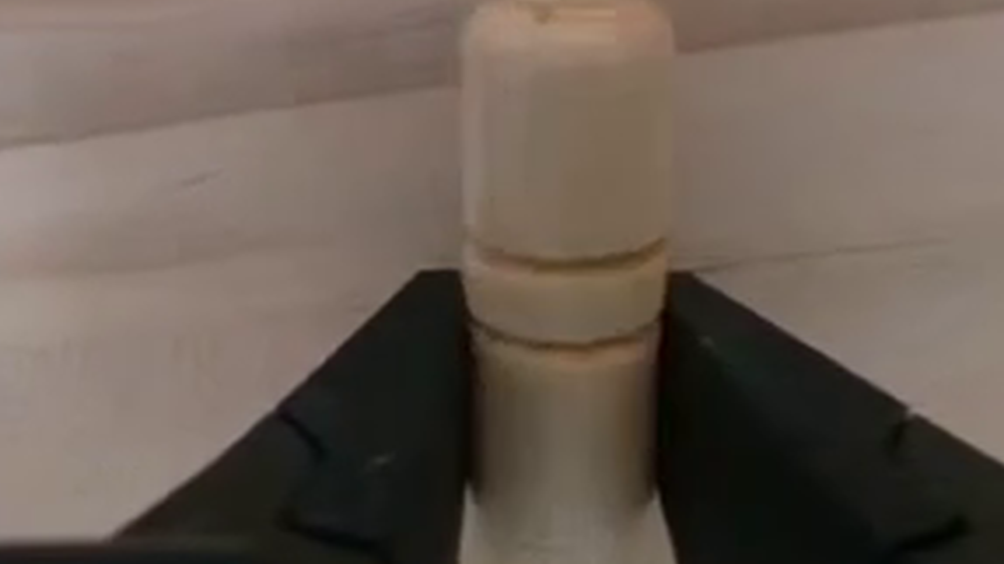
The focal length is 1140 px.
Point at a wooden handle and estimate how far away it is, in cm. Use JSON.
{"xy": [568, 54], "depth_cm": 8.3}
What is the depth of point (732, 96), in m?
0.099
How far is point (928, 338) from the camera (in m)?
0.104
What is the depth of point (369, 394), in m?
0.078
